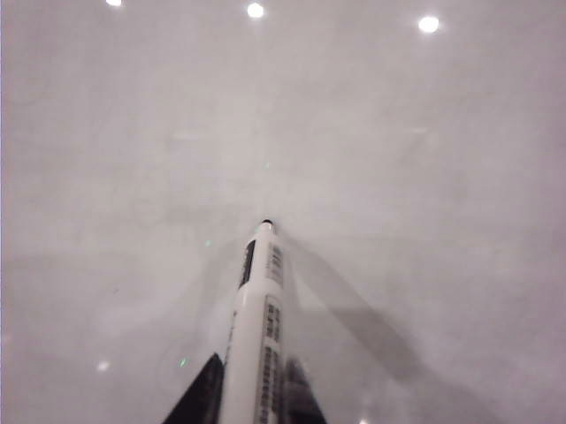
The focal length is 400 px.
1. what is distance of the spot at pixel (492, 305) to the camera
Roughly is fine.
I'd estimate 16 centimeters.
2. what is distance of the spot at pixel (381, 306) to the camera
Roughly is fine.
I'd estimate 17 centimeters.
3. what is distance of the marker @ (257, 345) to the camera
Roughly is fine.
I'd estimate 10 centimeters.
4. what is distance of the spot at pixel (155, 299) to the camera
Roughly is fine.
I'd estimate 20 centimeters.
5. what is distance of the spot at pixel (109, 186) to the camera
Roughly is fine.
I'd estimate 20 centimeters.
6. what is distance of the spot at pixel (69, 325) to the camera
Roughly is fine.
I'd estimate 22 centimeters.
